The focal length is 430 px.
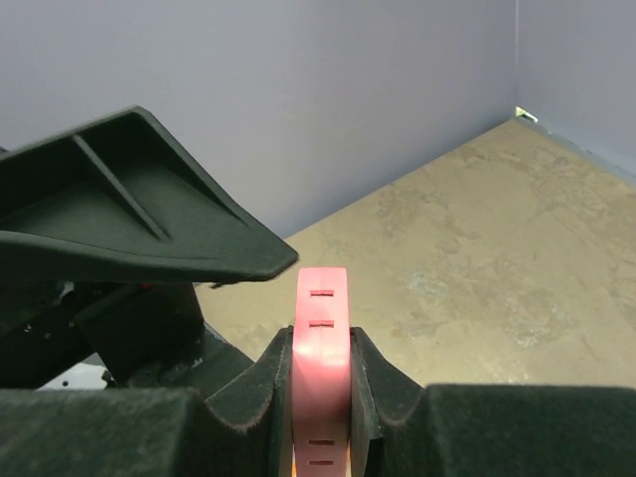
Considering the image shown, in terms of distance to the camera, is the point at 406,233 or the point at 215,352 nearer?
the point at 215,352

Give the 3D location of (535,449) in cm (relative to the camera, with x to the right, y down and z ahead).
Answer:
(1.6, 1.5, 3.0)

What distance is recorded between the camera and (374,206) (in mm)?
754

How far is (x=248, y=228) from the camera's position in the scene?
12.7 centimetres

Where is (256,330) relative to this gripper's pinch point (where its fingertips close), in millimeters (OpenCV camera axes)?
(-94, 111, 505)

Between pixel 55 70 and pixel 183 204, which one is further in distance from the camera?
pixel 55 70

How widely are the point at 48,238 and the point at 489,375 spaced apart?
50.0 centimetres

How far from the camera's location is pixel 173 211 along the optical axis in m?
0.132

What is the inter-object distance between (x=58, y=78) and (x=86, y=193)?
1.647 ft

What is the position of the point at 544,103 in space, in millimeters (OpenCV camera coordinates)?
(402, -239, 755)

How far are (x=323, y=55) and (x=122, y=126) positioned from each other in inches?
21.73

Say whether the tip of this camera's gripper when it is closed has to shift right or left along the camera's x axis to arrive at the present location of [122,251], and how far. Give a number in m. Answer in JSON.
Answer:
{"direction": "left", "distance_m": 0.054}

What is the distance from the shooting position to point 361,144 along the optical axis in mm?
749

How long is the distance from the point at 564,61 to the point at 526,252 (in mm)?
324

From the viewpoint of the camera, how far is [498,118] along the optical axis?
0.829 m

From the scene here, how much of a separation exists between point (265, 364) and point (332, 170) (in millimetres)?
684

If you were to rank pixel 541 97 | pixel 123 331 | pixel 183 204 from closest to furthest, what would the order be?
pixel 183 204, pixel 123 331, pixel 541 97

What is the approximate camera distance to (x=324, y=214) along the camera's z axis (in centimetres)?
80.7

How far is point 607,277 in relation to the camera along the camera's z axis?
532mm

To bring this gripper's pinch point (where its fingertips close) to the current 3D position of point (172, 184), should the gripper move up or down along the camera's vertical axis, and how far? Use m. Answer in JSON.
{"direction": "up", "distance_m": 0.046}

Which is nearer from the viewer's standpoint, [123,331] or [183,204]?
[183,204]

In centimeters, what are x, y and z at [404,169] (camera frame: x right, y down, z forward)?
(16.5, -13.0, 81.5)

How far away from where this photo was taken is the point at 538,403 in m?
0.033

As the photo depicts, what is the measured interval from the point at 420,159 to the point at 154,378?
706 millimetres

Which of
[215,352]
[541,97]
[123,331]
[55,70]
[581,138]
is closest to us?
[123,331]

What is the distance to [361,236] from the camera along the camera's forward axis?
0.716 m

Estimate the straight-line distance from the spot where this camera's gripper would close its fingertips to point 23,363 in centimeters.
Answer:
12.5
